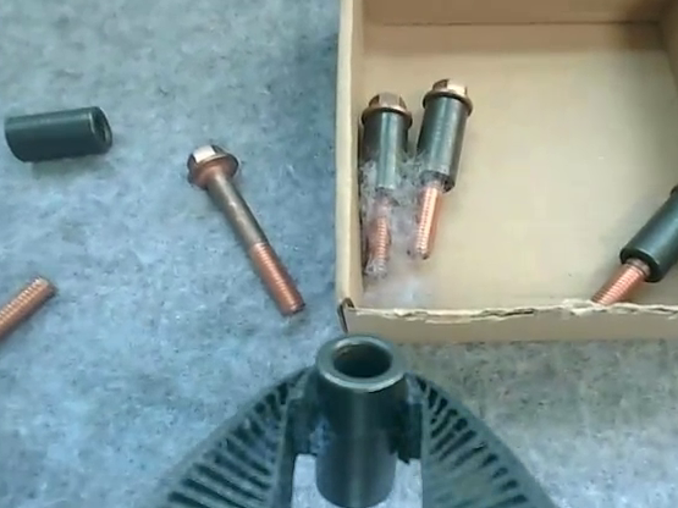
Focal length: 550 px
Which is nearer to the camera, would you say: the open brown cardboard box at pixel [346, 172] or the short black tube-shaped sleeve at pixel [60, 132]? The open brown cardboard box
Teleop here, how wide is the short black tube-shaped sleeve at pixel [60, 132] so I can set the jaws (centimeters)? 1.8 cm
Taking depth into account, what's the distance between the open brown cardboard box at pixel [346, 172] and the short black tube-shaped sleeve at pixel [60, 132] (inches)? 5.0 in
